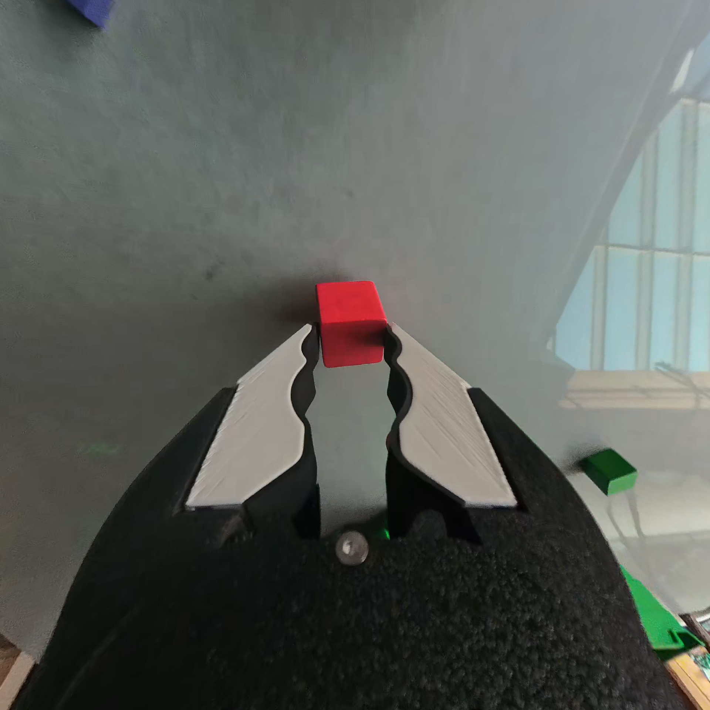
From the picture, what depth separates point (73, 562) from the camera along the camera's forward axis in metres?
0.242

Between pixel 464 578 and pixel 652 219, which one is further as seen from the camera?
pixel 652 219

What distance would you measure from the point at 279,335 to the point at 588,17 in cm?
18.8

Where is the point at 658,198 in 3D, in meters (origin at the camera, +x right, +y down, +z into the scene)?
(0.161, -0.083, 0.157)

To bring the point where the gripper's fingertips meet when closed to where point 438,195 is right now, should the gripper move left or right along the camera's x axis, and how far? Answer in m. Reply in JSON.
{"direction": "right", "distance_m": 0.040}

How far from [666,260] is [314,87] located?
216mm

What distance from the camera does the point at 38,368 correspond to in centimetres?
15.7

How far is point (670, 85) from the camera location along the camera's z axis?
0.132 m

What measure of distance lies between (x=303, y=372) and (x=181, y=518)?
0.172ft

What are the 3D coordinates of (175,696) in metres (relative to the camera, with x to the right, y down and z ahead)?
(-0.022, 0.043, 0.037)

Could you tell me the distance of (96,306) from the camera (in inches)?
5.74

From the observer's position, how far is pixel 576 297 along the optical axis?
182mm

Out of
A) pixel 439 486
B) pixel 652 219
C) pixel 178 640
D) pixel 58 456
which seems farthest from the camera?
pixel 58 456

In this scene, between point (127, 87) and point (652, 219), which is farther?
point (652, 219)

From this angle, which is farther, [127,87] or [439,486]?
[127,87]

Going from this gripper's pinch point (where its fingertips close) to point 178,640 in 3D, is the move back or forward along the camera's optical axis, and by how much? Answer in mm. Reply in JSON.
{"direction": "back", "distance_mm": 111}

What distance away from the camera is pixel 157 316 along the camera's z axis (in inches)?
6.01

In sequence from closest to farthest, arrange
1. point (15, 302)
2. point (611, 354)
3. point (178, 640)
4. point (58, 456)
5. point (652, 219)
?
point (178, 640) < point (15, 302) < point (652, 219) < point (58, 456) < point (611, 354)

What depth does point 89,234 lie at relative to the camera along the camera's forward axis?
0.130 meters

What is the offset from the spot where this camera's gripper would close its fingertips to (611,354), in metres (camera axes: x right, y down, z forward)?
(0.180, 0.014, 0.057)

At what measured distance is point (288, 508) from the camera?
0.071 metres

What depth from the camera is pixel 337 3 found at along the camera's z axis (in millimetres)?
105

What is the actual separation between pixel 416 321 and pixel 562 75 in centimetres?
12.1

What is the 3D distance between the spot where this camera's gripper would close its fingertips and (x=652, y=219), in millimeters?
174

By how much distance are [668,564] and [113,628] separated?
684mm

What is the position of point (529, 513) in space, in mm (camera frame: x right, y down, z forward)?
(36, 32, 61)

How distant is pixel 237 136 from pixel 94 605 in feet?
0.485
